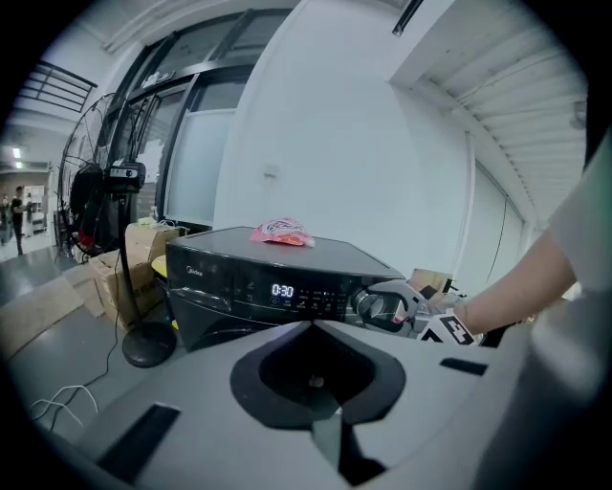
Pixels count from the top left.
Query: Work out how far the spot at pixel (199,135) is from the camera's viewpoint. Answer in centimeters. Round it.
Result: About 108 centimeters
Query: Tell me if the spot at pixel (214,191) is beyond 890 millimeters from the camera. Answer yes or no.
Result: Yes
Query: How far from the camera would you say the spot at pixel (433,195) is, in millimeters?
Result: About 974 millimeters
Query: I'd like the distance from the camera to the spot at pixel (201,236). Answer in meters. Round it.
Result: About 0.36 meters
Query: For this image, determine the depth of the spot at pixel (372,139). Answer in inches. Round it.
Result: About 34 inches
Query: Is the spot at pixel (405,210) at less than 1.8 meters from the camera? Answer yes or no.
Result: Yes
